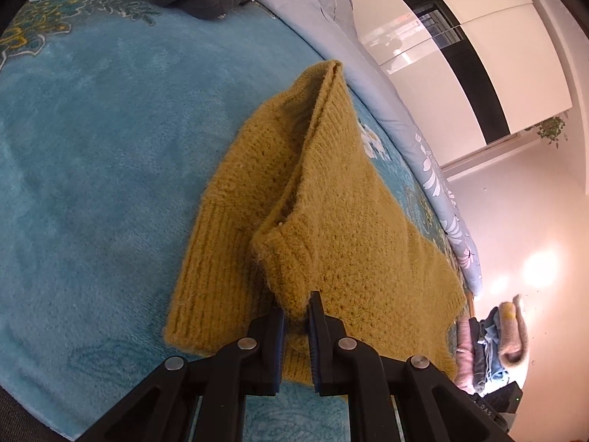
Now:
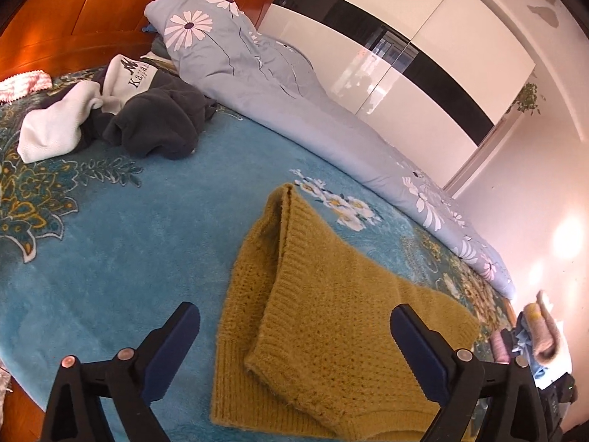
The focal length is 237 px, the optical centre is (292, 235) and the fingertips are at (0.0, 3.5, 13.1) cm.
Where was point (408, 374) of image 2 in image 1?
[409, 325]
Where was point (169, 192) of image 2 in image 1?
[184, 38]
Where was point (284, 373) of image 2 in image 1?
[307, 282]
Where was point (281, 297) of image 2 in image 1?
[315, 169]
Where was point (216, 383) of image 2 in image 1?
[186, 269]
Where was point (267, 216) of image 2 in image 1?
[296, 90]
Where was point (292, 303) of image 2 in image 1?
[322, 185]
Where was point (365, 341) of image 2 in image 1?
[378, 268]
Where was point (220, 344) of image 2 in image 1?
[206, 207]
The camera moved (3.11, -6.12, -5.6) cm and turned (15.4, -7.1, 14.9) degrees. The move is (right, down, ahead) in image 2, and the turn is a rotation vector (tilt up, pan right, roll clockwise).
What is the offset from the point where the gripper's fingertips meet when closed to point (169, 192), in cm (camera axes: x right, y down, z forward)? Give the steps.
Match in image 1: (184, 38)
Lens distortion: too large to triangulate
Depth ≈ 26.8 cm
Right of the camera ≈ -15.7 cm
Down from the camera ≈ -5.5 cm
From the fingertips = (right, down, depth) − fingertips = (-15.7, -5.5, 26.8) − (0.0, 3.5, 13.1) = (-15.7, -9.0, 13.7) cm
Between the fingers? no
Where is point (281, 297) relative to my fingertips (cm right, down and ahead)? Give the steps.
Match in image 1: (315, 169)
Lens distortion: small
Corrected for the turn = (315, 169) rotated by (-15.4, 7.1, -14.9) degrees = (334, 226)
Shift in y = 226 − 297 = -71 px
Pixels from centre = 226 − 235 = -9 px
Depth = (focal length × move down − pixels from centre × move ahead) / shift = (237 × (-6.12) − (-9) × (-5.6)) / (-71) = (-1450.44 − 50.4) / (-71) = -1500.84 / (-71) = 21.1 cm
Right of the camera ≈ -1.1 cm
Down from the camera ≈ 5.7 cm
From the fingertips = (right, down, depth) − fingertips = (-1.1, 5.7, 21.1) − (0.0, 3.5, 13.1) = (-1.1, 2.2, 8.0) cm
Between the fingers? no
